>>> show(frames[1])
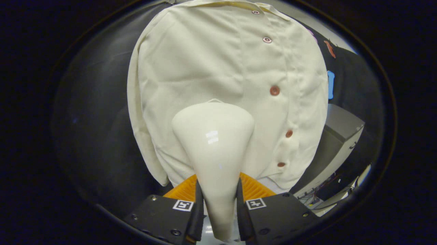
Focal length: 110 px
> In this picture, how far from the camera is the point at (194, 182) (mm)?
approximately 103 millimeters
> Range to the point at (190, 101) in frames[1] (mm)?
approximately 126 millimeters
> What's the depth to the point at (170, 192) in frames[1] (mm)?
approximately 76 millimeters
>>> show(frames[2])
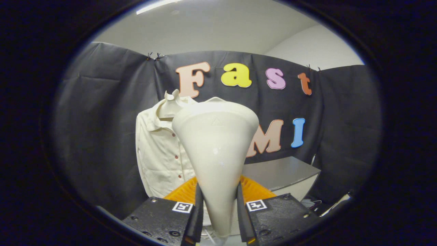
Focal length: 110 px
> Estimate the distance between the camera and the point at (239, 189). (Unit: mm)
approximately 91 millimeters
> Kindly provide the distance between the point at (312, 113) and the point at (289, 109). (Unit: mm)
approximately 283 millimeters
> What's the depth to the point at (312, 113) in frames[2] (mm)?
approximately 712 millimeters
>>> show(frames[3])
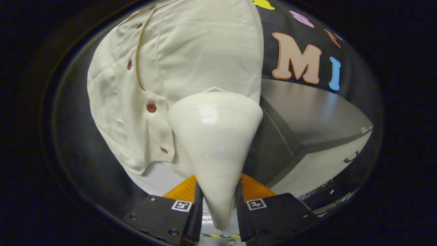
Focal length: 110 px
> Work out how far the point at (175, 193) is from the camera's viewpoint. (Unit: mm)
approximately 78 millimeters
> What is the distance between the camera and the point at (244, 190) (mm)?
approximately 87 millimeters
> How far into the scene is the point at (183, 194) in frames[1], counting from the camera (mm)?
approximately 76 millimeters
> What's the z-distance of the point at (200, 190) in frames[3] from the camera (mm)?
approximately 92 millimeters
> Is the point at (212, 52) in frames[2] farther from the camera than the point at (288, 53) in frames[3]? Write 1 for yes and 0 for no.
1
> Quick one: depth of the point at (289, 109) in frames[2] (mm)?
approximately 696 millimeters
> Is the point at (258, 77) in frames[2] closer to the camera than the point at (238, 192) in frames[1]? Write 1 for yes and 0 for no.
0
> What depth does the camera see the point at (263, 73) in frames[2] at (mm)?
approximately 663 millimeters
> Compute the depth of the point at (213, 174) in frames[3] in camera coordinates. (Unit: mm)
approximately 94 millimeters
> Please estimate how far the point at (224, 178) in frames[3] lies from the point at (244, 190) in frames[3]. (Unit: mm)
approximately 25 millimeters
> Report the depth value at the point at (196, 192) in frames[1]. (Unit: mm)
approximately 84 millimeters
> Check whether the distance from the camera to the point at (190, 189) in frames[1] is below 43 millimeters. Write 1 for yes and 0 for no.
0
